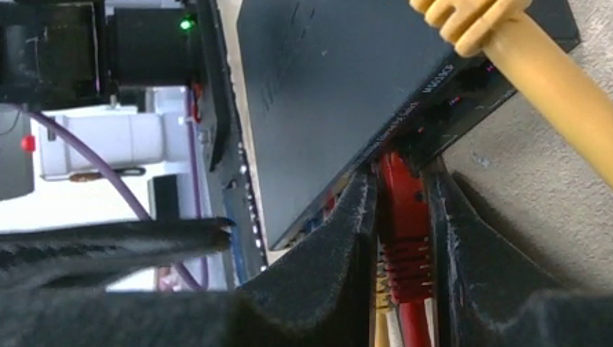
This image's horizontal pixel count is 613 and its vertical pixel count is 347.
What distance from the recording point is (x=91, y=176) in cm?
89.3

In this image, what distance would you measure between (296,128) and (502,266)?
4.09 inches

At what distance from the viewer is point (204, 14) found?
0.47 m

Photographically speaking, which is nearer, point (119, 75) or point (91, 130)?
point (119, 75)

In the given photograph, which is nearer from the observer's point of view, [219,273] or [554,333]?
[554,333]

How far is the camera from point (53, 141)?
0.87m

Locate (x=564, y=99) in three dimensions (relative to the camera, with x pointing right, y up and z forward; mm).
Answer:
(31, 9, 67)

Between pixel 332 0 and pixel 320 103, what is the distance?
2.8cm

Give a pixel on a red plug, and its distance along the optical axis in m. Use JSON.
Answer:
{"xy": [405, 243], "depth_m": 0.134}

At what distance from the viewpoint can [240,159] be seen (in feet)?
1.34

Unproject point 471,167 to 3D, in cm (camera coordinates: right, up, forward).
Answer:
(3.8, 0.1, 13.5)

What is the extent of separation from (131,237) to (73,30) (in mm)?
324

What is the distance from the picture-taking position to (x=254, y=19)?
0.22 m

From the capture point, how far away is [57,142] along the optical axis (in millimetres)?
876

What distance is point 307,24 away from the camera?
0.16 m

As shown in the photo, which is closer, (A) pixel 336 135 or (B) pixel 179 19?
(A) pixel 336 135

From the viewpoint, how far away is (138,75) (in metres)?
0.47

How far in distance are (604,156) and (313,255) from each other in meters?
0.05
